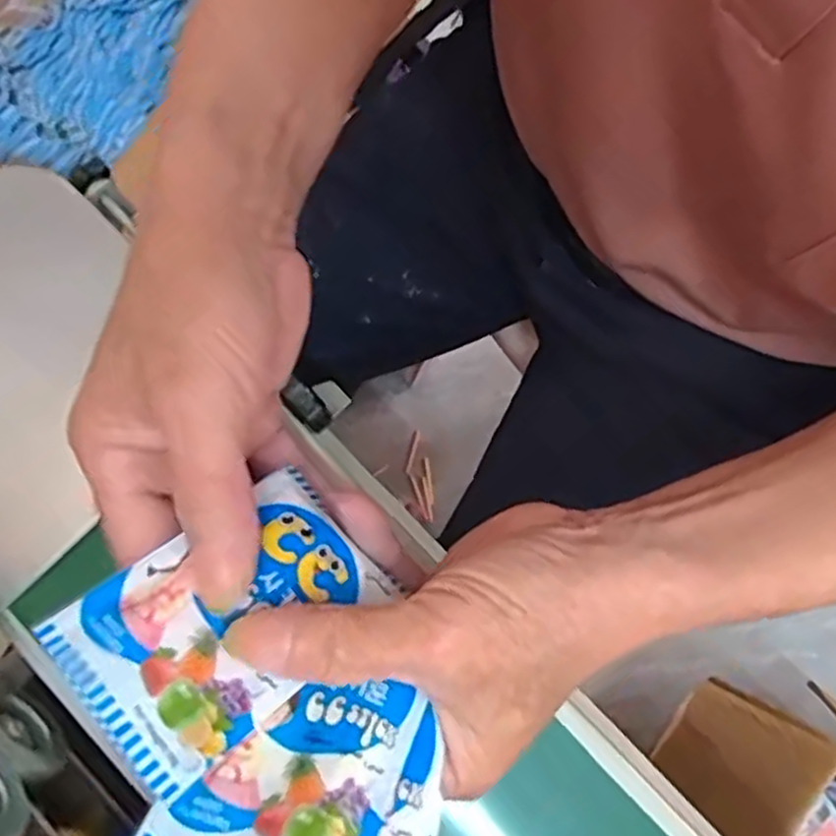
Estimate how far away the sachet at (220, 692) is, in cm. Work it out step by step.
Opposite edges: (99, 725), (353, 542)
Actual size ≈ 10.0 cm
Size in pixels = √((353 - 99)² + (725 - 542)²) = 313 px
Focal length ≈ 750 px
Distance from the camera = focal length · actual size / size in pixels = 750 · 10.0 / 313 = 24.0 cm
